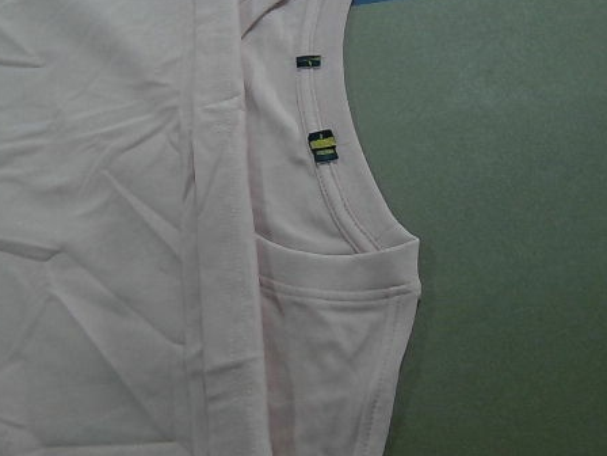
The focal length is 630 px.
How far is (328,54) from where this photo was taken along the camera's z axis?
0.318 metres

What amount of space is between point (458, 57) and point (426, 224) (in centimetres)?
8.9

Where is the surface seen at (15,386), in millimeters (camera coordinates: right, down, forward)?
(-130, 71, 281)

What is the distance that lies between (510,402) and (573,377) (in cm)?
2.7

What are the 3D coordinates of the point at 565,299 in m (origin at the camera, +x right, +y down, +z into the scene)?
(0.107, 0.029, 0.260)

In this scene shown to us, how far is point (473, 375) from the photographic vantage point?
0.255 meters

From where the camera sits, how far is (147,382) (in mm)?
273

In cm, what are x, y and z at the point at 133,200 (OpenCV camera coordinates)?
(-8.3, -1.4, 30.5)

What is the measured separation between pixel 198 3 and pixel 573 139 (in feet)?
0.669

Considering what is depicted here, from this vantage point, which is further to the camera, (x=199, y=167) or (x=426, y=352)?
(x=199, y=167)

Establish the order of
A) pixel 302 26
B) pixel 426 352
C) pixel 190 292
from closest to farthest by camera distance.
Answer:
pixel 426 352 → pixel 190 292 → pixel 302 26

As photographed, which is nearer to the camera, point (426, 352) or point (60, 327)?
point (426, 352)

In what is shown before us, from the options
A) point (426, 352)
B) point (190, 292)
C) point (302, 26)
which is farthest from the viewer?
point (302, 26)

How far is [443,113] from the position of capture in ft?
0.977

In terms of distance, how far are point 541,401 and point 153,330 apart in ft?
0.537

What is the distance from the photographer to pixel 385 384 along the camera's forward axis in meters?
0.257

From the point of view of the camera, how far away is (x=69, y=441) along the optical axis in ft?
0.881

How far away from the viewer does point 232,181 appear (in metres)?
0.297

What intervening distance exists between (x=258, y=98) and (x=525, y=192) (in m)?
0.135

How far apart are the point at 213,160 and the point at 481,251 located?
0.428ft

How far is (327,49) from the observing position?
319 mm

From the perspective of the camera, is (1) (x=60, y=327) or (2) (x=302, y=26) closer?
(1) (x=60, y=327)

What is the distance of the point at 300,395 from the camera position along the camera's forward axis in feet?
0.857
